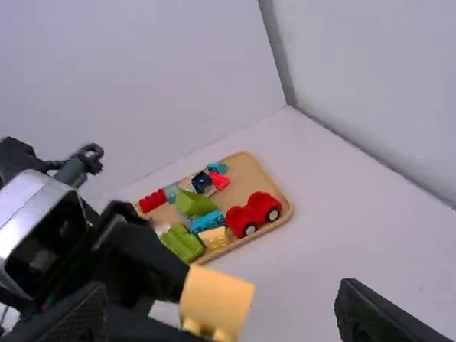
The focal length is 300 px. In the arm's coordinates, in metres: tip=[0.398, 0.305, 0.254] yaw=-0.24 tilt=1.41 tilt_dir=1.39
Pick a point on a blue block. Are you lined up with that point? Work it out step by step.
Blue block: pixel (206, 222)
Going straight down, the gripper lands: below the picture
Offset right in the picture: about -0.125 m
Offset up in the picture: about 0.339 m
Picture right, in the arm's axes = (cos(yaw), sin(yaw)) = (cos(-0.24), sin(-0.24)) = (0.971, -0.238)
Picture up, in the arm's axes = (-sin(yaw), cos(yaw)) = (0.238, 0.971)
Move = offset right * picture right + offset up * picture up = -0.125 * (0.971, -0.238) + 0.339 * (0.238, 0.971) = (-0.041, 0.359) m
Target = tip + move = (0.398, 0.305) + (-0.041, 0.359) = (0.357, 0.664) m
Length of the move = sqrt((-0.041)^2 + 0.359^2) = 0.361 m
Lined up (within 0.02 m)? 0.361 >= 0.02, so no
